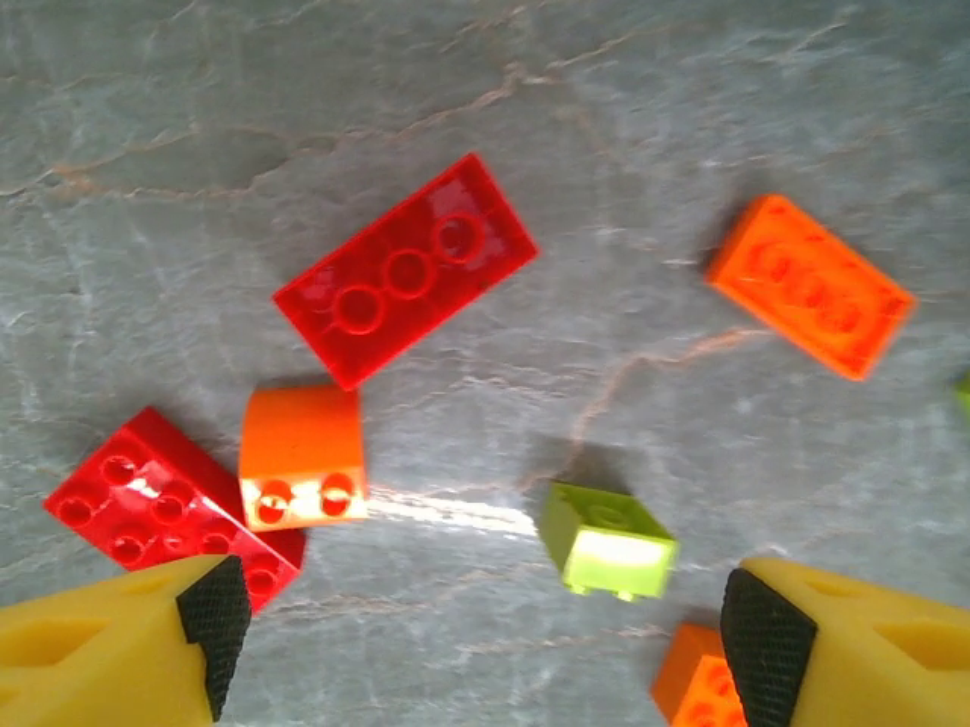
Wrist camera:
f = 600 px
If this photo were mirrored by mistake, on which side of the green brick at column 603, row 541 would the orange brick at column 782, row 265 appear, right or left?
Left

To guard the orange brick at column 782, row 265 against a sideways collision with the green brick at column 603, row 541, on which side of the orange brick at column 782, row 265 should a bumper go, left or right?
Left

